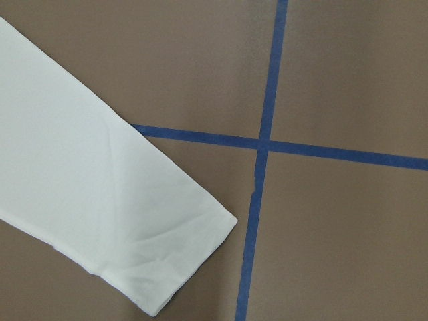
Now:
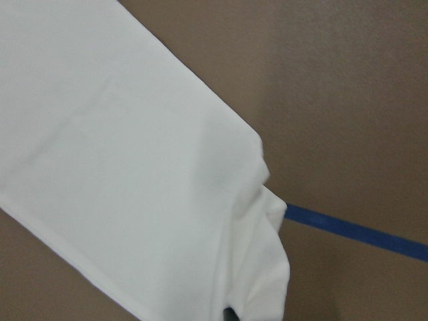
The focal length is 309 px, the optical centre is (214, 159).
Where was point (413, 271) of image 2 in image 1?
[205, 152]
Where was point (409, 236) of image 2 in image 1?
[200, 130]
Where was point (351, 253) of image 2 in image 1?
[166, 148]
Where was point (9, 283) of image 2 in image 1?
out of view
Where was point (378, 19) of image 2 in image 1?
out of view
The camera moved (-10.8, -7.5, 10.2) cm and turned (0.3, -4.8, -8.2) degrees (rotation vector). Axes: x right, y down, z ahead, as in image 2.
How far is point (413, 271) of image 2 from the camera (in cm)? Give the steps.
In image 1: (205, 152)
Lens distortion: small
With the camera's turn undone = (205, 152) rotated by (-0.3, 4.8, 8.2) degrees = (232, 154)
Disparity in x = 232 - 413 = -181 px
Pixels from centre = 232 - 214 = 18 px
Depth = (focal length * move right - pixels from centre * move ahead) / disparity = (309 * (-10.8) - 18 * 10.2) / (-181) = (-3337.2 - 183.6) / (-181) = -3520.8 / (-181) = 19.5 cm
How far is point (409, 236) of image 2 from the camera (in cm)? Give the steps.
In image 1: (200, 130)
Lens distortion: small
With the camera's turn undone = (200, 130) rotated by (-0.3, 4.8, 8.2) degrees = (230, 132)
Disparity in x = 230 - 409 = -179 px
Pixels from centre = 230 - 214 = 16 px
Depth = (focal length * move right - pixels from centre * move ahead) / disparity = (309 * (-10.8) - 16 * 10.2) / (-179) = (-3337.2 - 163.2) / (-179) = -3500.4 / (-179) = 19.6 cm
